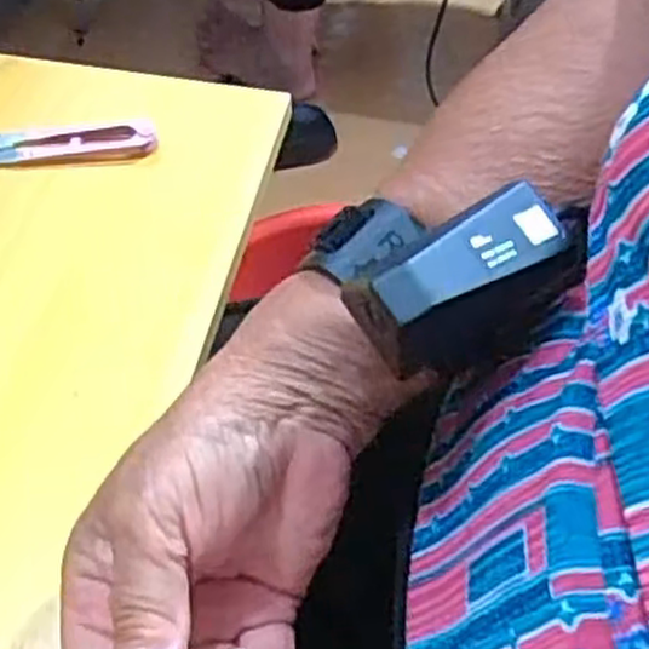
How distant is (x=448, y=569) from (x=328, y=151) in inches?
37.17

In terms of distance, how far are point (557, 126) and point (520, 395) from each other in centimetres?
9.1

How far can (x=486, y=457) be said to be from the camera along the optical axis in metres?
0.302

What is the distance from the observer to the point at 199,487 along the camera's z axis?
29.5 cm

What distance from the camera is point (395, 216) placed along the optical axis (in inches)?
12.92

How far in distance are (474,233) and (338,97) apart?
3.578 feet

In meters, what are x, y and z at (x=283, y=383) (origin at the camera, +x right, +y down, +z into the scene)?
(-0.014, 0.018, 0.313)

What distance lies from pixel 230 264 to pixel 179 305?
0.032m

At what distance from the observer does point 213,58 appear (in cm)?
126.5

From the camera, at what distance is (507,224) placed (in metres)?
0.288

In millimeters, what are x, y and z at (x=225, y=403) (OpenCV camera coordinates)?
(-32, 24, 304)

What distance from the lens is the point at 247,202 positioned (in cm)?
45.5

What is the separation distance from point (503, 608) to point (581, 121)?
6.09 inches

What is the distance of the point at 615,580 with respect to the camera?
0.777 feet

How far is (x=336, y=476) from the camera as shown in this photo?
328 mm

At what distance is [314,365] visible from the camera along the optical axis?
1.037ft

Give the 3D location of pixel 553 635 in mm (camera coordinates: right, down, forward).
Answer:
(54, 73, 244)
